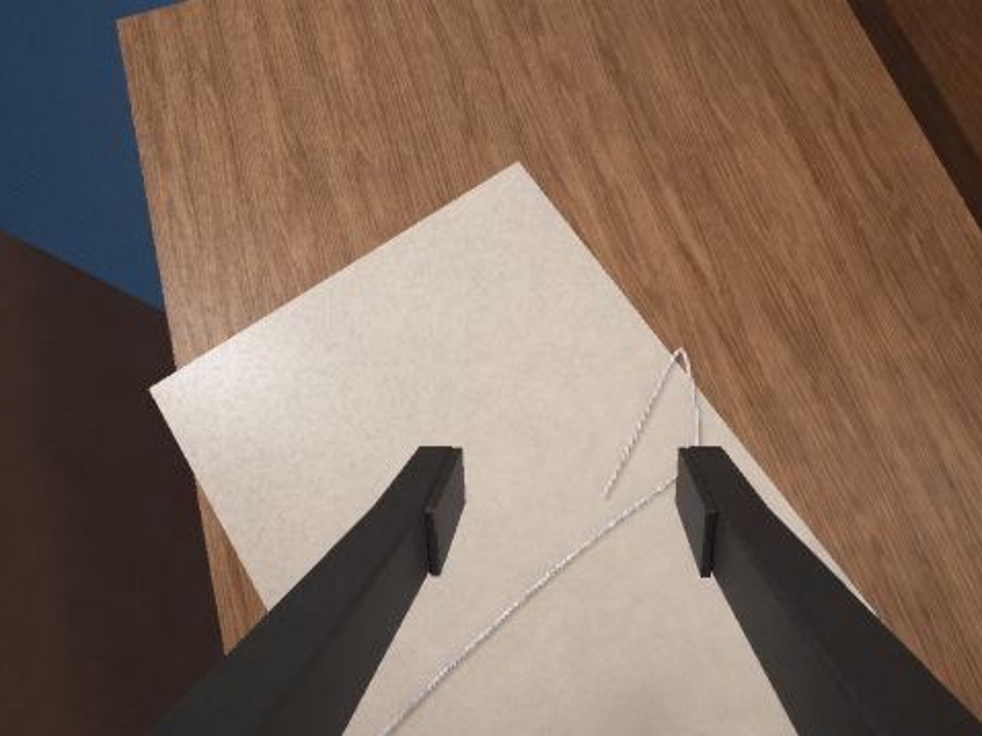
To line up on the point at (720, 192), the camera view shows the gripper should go up.
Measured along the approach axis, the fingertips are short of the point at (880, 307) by 29.2 cm.
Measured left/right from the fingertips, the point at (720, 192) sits 12.1 cm right.
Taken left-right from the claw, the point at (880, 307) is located 23.6 cm right.
